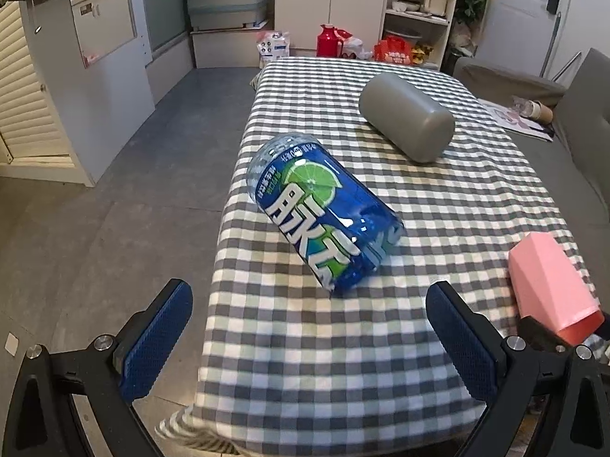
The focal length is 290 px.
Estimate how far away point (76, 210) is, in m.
0.860
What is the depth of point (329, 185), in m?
0.181
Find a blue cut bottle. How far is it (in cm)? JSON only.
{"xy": [323, 214], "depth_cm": 16.8}
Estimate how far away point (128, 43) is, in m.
0.998
